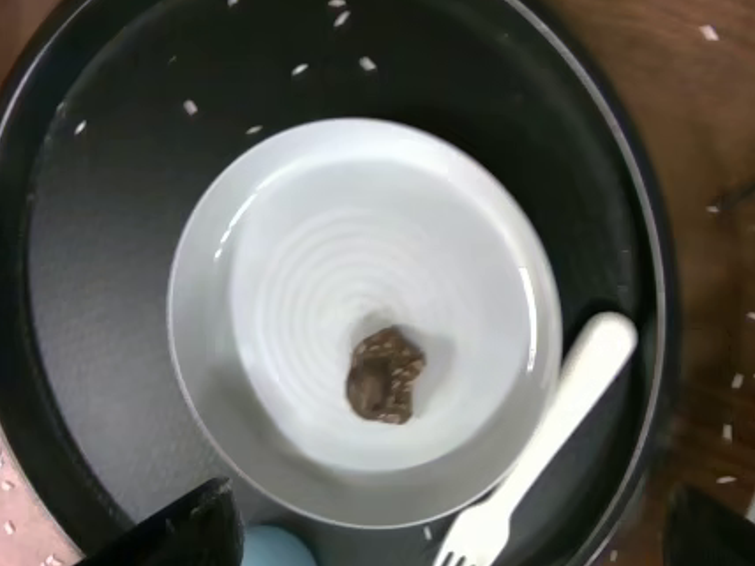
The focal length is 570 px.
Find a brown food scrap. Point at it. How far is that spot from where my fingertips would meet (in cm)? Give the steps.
Where the fingertips would meet: pixel (442, 511), depth: about 9.5 cm
Brown food scrap: pixel (387, 372), depth: about 25.7 cm
Ahead = object depth - fingertip depth = 25.7 - 9.5 = 16.2 cm
Right of the fingertips: about -2.5 cm
Down from the fingertips: about -0.3 cm
Total distance = sqrt(ahead^2 + right^2 + down^2) = sqrt(16.2^2 + (-2.5)^2 + (-0.3)^2) = 16.4 cm
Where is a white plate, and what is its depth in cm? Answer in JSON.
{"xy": [341, 265], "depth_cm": 27.3}
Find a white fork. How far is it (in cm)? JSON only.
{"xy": [540, 432], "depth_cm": 25.5}
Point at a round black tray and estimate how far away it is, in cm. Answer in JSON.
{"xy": [78, 214], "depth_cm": 30.5}
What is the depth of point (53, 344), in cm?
32.0
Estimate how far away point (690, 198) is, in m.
0.241
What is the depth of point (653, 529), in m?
0.262
